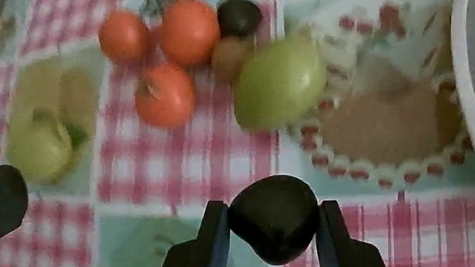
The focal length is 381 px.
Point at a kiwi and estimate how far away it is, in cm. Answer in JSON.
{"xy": [231, 57], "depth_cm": 20.1}
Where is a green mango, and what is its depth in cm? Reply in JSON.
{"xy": [280, 82], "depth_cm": 17.7}
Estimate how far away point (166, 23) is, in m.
0.208
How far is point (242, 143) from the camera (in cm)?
20.9
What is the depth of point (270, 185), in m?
0.118
